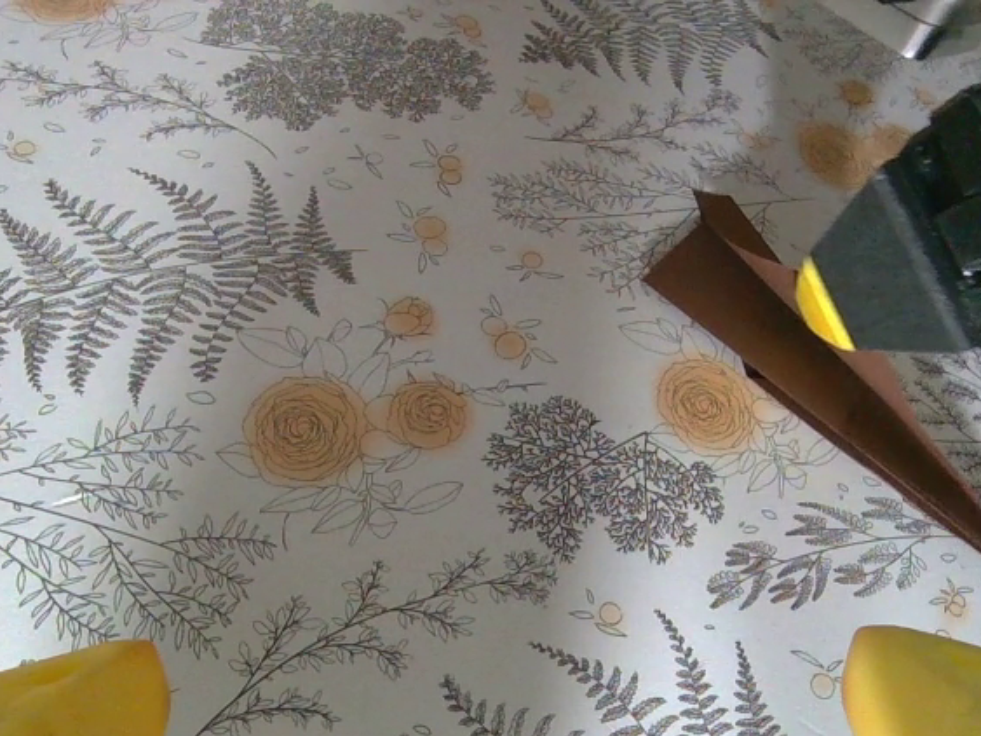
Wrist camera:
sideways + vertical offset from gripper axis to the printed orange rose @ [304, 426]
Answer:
6.5 centimeters left / 3.0 centimeters down.
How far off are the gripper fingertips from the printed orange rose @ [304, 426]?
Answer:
Approximately 15.2 centimeters.
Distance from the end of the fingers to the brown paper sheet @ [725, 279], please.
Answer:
Approximately 23.6 centimeters.
